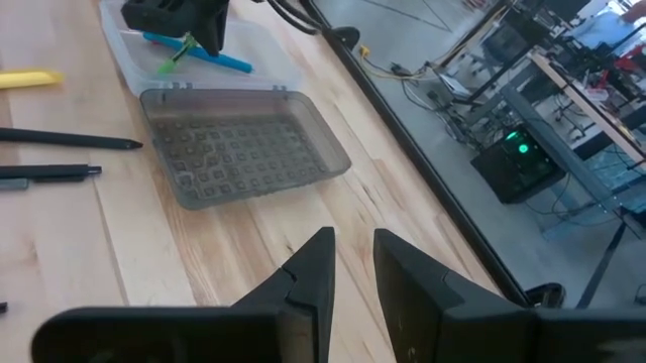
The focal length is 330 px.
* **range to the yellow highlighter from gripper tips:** 340mm
